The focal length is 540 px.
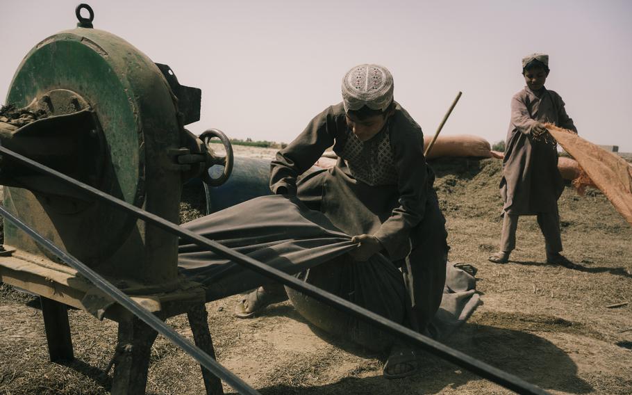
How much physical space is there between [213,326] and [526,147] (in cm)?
394

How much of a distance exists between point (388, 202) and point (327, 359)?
980mm

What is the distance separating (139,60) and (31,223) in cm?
93

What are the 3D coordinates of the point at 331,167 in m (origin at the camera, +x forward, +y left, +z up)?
(3.52, -0.10, 0.19)

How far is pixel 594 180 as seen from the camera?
12.8ft

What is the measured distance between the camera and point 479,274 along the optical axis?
5.04 metres

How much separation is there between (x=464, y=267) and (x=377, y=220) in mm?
1902

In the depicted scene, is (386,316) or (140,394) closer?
(140,394)

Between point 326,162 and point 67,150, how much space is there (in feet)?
22.0

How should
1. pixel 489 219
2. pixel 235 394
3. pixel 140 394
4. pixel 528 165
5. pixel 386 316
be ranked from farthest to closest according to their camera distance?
pixel 489 219, pixel 528 165, pixel 386 316, pixel 235 394, pixel 140 394

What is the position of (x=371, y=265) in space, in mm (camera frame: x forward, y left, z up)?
(3070, -317, -384)

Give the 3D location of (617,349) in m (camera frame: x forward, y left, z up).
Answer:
(3.24, -1.81, -0.91)

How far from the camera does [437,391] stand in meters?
2.68

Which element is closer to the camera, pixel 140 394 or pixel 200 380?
pixel 140 394

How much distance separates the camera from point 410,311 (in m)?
3.13

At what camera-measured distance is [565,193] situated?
9070 millimetres

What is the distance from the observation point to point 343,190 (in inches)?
132

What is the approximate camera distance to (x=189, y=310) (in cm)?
205

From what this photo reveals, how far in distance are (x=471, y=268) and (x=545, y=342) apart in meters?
1.49

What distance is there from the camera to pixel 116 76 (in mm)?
1951

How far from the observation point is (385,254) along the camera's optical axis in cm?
331

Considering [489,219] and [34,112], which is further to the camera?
[489,219]

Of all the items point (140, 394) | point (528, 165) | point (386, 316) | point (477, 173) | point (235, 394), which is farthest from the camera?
point (477, 173)
